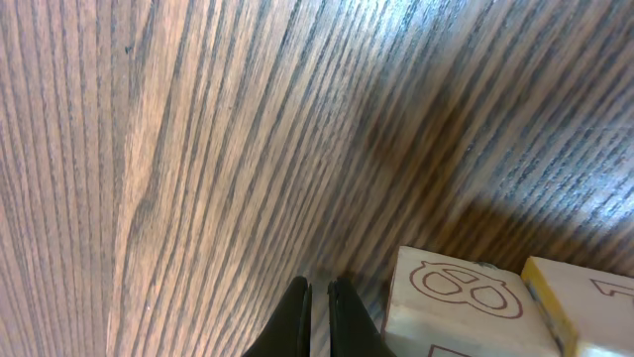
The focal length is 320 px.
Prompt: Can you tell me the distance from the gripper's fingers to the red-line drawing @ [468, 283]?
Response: 4.3cm

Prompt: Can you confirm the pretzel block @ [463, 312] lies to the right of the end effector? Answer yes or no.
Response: yes

